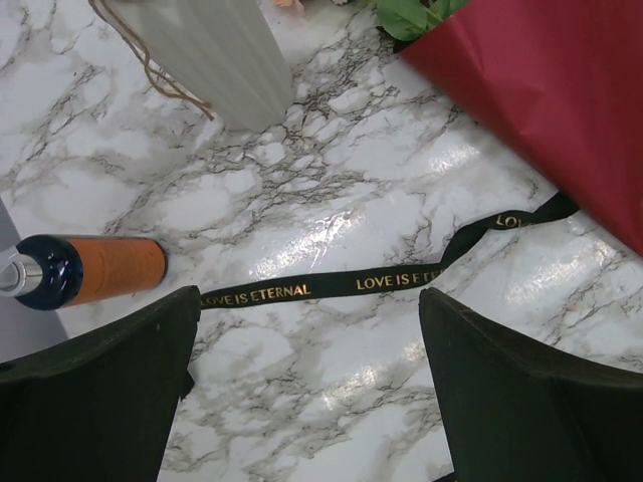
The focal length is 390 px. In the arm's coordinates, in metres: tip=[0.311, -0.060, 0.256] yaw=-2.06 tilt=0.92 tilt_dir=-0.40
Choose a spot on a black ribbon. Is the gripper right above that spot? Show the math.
Black ribbon: at (403, 276)
Spot straight below the gripper: (346, 274)
Gap right in the picture ≈ 0.054 m
Gap up in the picture ≈ -0.002 m
Picture right, in the arm's axes = (cos(yaw), sin(yaw)) = (cos(-2.06), sin(-2.06)) = (-0.470, -0.883)
Picture up, in the arm's axes = (-sin(yaw), cos(yaw)) = (0.883, -0.470)
Move = gap right × picture right + gap up × picture up = 0.054 × (-0.470, -0.883) + (-0.002) × (0.883, -0.470) = (-0.027, -0.047) m
Goal = tip + move = (0.311, -0.060) + (-0.027, -0.047) = (0.284, -0.107) m
Distance to move = √((-0.027)² + (-0.047)²) = 0.054 m
Lined up (within 0.02 m)? 0.054 ≥ 0.02, so no
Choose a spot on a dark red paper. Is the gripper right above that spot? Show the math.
Dark red paper: at (548, 72)
Spot straight below the gripper: (346, 274)
Gap right in the picture ≈ 0.172 m
Gap up in the picture ≈ 0.167 m
Picture right, in the arm's axes = (cos(yaw), sin(yaw)) = (cos(-2.06), sin(-2.06)) = (-0.470, -0.883)
Picture up, in the arm's axes = (-sin(yaw), cos(yaw)) = (0.883, -0.470)
Move = gap right × picture right + gap up × picture up = 0.172 × (-0.470, -0.883) + 0.167 × (0.883, -0.470) = (0.067, -0.230) m
Goal = tip + move = (0.311, -0.060) + (0.067, -0.230) = (0.378, -0.290) m
Distance to move = √(0.067² + (-0.230)²) = 0.240 m
Lined up (within 0.02 m)? 0.240 ≥ 0.02, so no
